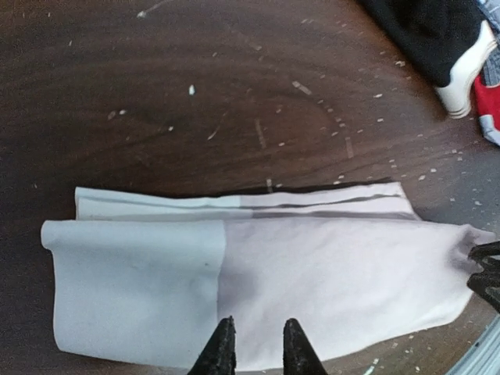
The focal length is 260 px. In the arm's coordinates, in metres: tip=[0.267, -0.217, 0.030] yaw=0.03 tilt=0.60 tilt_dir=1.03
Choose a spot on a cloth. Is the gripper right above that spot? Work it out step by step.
Cloth: at (344, 261)
Going straight down, the gripper lands at: (244, 311)
Gap right in the image ≈ 0.055 m
Gap up in the image ≈ 0.019 m
Image right, in the arm's axes = (cos(yaw), sin(yaw)) = (cos(0.03), sin(0.03)) = (1.000, 0.030)
Image up, in the arm's axes = (-sin(yaw), cos(yaw)) = (-0.030, 1.000)
Move = gap right * image right + gap up * image up = 0.055 * (1.000, 0.030) + 0.019 * (-0.030, 1.000) = (0.054, 0.021) m
New position = tip + move = (0.267, -0.217) + (0.054, 0.021) = (0.321, -0.196) m
Distance to move = sqrt(0.054^2 + 0.021^2) = 0.058 m
Lined up (within 0.02 m)? 0.058 >= 0.02, so no
